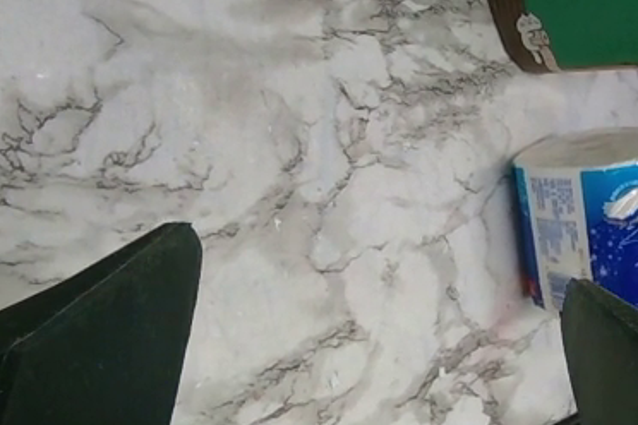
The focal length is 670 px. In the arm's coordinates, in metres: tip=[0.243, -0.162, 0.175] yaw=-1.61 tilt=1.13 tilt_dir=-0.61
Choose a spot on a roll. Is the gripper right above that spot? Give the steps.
Roll: pixel (601, 192)
Going straight down, the gripper lands at: (72, 257)
Offset right in the picture ≈ 0.283 m
Offset up in the picture ≈ 0.026 m
Picture right, in the arm's axes = (cos(yaw), sin(yaw)) = (cos(-1.61), sin(-1.61)) = (-0.039, -0.999)
Picture up, in the arm's axes = (-sin(yaw), cos(yaw)) = (0.999, -0.039)
Move = offset right × picture right + offset up × picture up = 0.283 × (-0.039, -0.999) + 0.026 × (0.999, -0.039) = (0.015, -0.284) m
Goal = tip + move = (0.243, -0.162) + (0.015, -0.284) = (0.258, -0.446) m
Length of the move = √(0.015² + (-0.284)²) = 0.284 m
Lined up (within 0.02 m)? 0.284 ≥ 0.02, so no
